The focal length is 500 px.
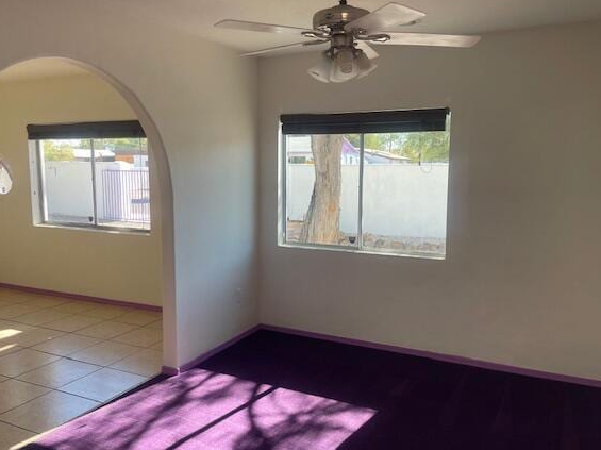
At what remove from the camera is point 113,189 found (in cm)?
543

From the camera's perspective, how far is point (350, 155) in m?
4.30

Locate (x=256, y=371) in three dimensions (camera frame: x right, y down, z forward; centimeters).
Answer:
(-33, 112, 378)

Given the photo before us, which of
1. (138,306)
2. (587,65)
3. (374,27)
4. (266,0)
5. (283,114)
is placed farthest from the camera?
(138,306)

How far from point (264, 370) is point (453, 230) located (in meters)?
1.82

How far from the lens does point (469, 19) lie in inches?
129

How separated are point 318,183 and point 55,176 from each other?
3.31 meters

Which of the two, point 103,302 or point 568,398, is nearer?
point 568,398

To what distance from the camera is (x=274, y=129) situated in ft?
14.7

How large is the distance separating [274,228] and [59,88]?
302cm

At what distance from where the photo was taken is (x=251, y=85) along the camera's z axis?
4.42m

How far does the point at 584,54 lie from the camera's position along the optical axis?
11.2 ft

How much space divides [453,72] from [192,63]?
1.96 metres

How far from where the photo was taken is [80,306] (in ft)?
17.8

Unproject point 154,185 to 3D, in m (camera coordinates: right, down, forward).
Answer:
(-1.50, -0.40, 5.08)

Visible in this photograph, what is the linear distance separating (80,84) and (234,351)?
11.0 ft

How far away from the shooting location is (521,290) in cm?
371

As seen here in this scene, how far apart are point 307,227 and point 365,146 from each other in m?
0.91

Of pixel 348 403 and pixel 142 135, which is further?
pixel 142 135

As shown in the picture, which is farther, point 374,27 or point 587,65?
point 587,65

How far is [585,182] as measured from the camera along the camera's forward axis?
11.4ft

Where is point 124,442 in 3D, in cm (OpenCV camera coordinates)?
(-99, 123, 278)

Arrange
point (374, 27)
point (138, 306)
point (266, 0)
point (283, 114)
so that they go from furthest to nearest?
point (138, 306)
point (283, 114)
point (266, 0)
point (374, 27)
